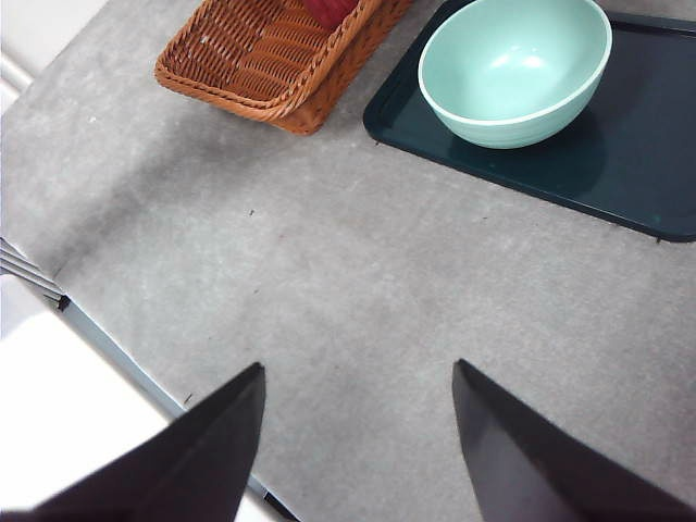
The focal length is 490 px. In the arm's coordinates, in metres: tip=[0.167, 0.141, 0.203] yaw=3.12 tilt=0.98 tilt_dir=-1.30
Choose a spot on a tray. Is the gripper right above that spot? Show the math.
Tray: pixel (621, 163)
Where the gripper would land: (489, 478)
Error right in the image ≈ 0.110 m
Error up in the image ≈ 0.180 m
Image right, in the arm's axes = (cos(yaw), sin(yaw)) = (cos(3.12), sin(3.12)) = (-1.000, 0.022)
Image up, in the arm's axes = (-sin(yaw), cos(yaw)) = (-0.022, -1.000)
Move = error right × image right + error up × image up = 0.110 × (-1.000, 0.022) + 0.180 × (-0.022, -1.000) = (-0.114, -0.178) m
Target = tip + move = (0.167, 0.141) + (-0.114, -0.178) = (0.053, -0.037) m
Distance to move = √((-0.114)² + (-0.178)²) = 0.211 m
Lined up (within 0.02 m)? 0.211 ≥ 0.02, so no
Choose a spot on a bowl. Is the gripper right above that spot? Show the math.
Bowl: pixel (516, 70)
Where the gripper would land: (489, 478)
Error right in the image ≈ 0.062 m
Error up in the image ≈ 0.277 m
Image right, in the arm's axes = (cos(yaw), sin(yaw)) = (cos(3.12), sin(3.12)) = (-1.000, 0.022)
Image up, in the arm's axes = (-sin(yaw), cos(yaw)) = (-0.022, -1.000)
Move = error right × image right + error up × image up = 0.062 × (-1.000, 0.022) + 0.277 × (-0.022, -1.000) = (-0.068, -0.276) m
Target = tip + move = (0.167, 0.141) + (-0.068, -0.276) = (0.099, -0.135) m
Distance to move = √((-0.068)² + (-0.276)²) = 0.284 m
Lined up (within 0.02 m)? 0.284 ≥ 0.02, so no
